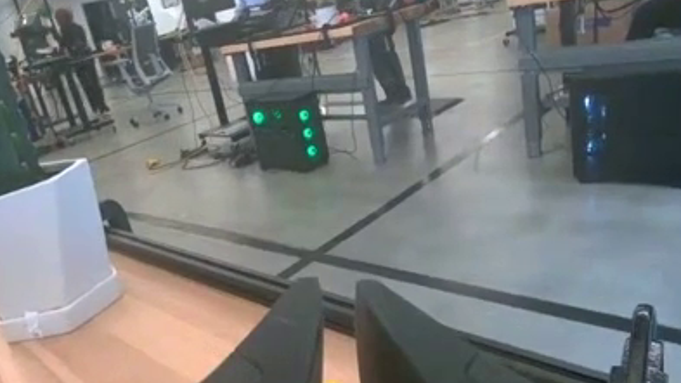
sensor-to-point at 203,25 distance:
3.66 m.
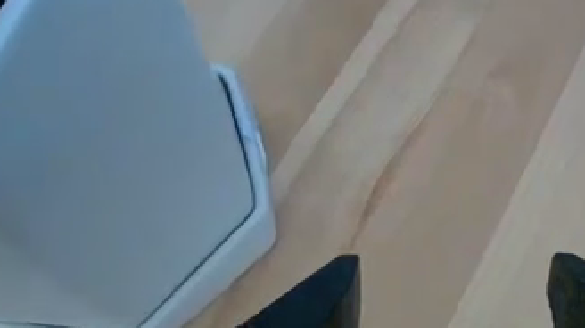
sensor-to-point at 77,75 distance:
0.13 m.
